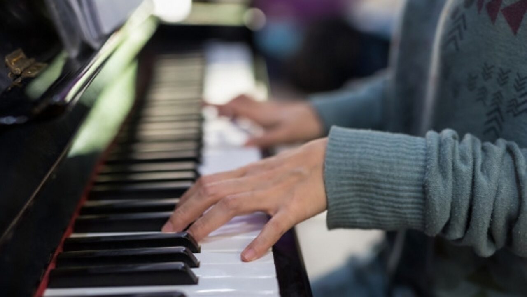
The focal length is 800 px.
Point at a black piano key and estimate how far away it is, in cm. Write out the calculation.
Pixel: (122, 276)
Edges: (50, 278), (193, 274)
Span in pixels = √((193 - 50)² + (278 - 274)²) = 143 px
Actual span ≈ 9.1 cm
Distance from the camera = focal length · actual span / span in pixels = 800 · 9.1 / 143 = 50.9 cm
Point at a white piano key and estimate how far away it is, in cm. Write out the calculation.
Pixel: (187, 289)
Edges: (45, 293), (278, 286)
Span in pixels = √((278 - 45)² + (293 - 286)²) = 233 px
Actual span ≈ 14.7 cm
Distance from the camera = focal length · actual span / span in pixels = 800 · 14.7 / 233 = 50.5 cm
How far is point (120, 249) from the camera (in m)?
0.535
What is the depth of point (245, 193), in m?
0.555
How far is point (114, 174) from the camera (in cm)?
65.3
